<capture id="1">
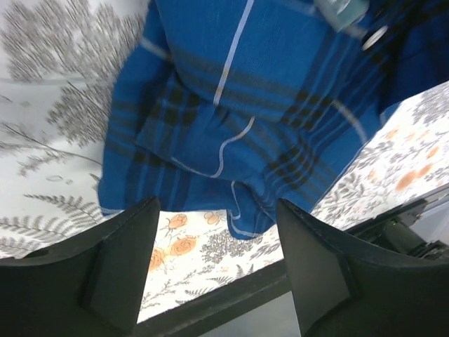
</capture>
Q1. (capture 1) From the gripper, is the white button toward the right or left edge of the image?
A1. Right.

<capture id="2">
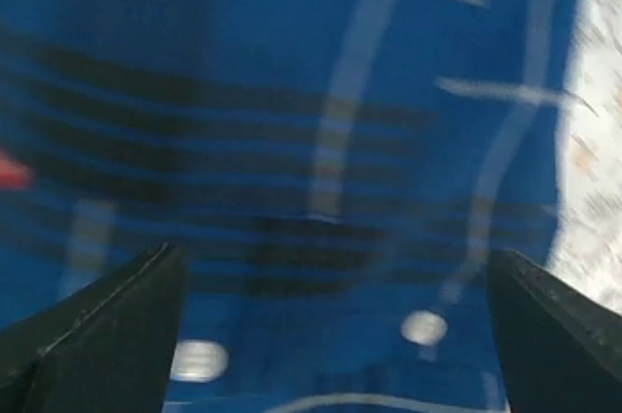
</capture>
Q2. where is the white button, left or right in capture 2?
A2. Left.

